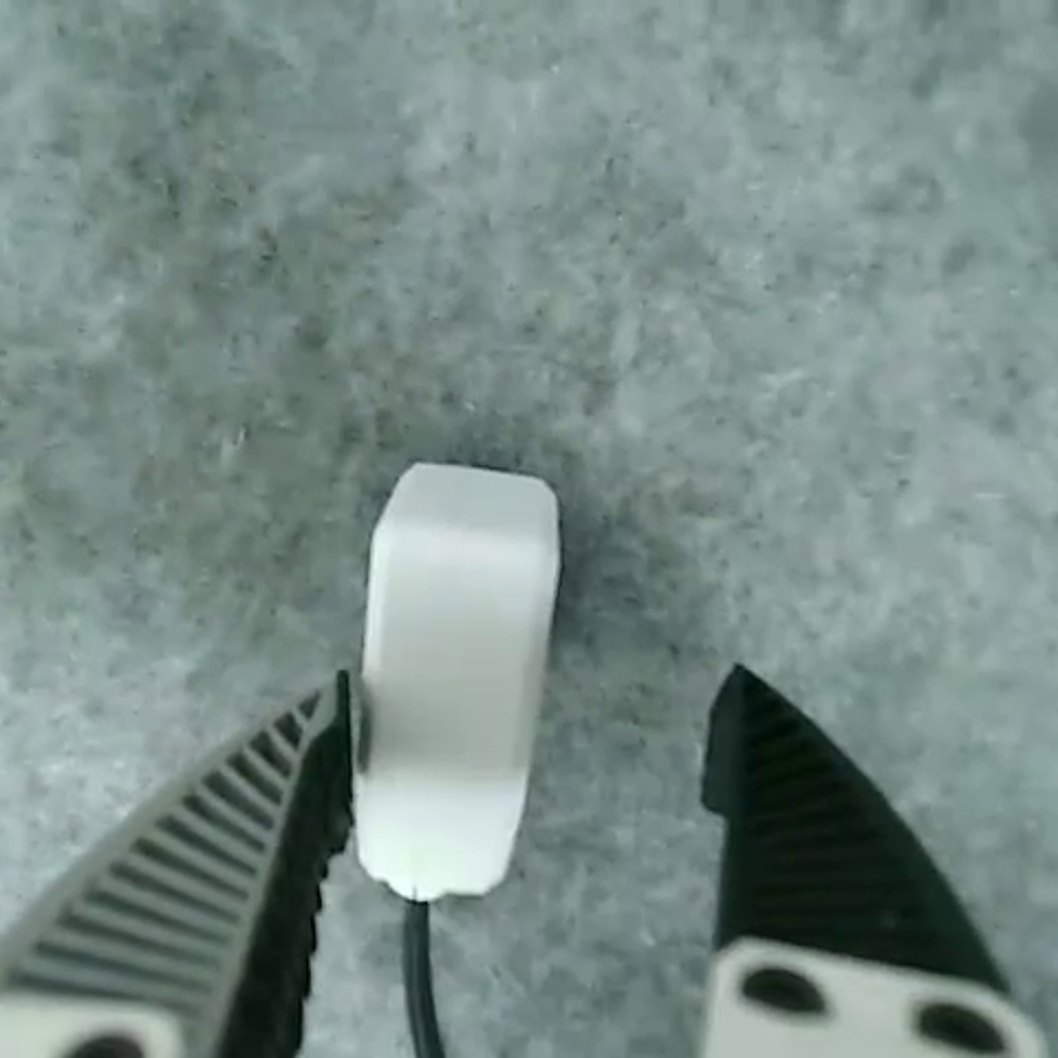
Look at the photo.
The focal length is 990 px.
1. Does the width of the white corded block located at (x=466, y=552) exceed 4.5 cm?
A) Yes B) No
B
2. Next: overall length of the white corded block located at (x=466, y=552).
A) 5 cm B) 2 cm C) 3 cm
A
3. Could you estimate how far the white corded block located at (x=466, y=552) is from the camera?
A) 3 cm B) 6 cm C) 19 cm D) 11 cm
D
